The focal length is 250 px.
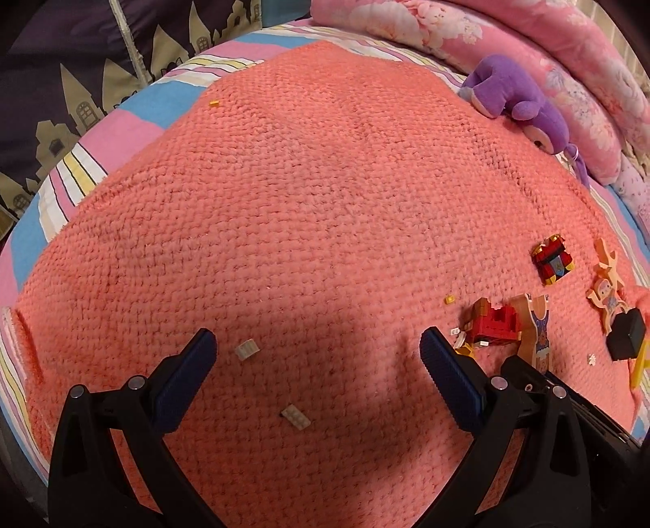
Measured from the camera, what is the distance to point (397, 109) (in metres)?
0.207

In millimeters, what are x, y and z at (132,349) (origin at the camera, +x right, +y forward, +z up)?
(-117, 116, -54)

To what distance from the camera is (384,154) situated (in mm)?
194

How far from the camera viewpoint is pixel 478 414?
0.184 ft

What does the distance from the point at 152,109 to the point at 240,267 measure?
238 millimetres

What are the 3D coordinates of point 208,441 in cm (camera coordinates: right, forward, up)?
(-6.3, 10.3, -10.0)

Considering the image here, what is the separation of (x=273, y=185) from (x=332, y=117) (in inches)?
4.00

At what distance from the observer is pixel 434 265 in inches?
6.29

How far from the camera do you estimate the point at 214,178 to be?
160mm

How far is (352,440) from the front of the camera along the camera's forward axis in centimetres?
11.3

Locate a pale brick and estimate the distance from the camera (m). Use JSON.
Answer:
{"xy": [247, 349], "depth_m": 0.125}

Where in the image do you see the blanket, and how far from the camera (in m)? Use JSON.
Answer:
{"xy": [305, 203], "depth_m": 0.165}

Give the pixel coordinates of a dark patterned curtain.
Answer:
(81, 61)

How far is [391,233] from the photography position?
0.544 feet

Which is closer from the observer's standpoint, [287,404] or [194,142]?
[287,404]

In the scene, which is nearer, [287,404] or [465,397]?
[465,397]

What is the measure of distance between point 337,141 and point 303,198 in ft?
0.235

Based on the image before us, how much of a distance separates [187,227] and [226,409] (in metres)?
0.112

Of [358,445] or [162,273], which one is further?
[162,273]

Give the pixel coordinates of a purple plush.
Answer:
[516,102]

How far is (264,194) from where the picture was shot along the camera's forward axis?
162mm
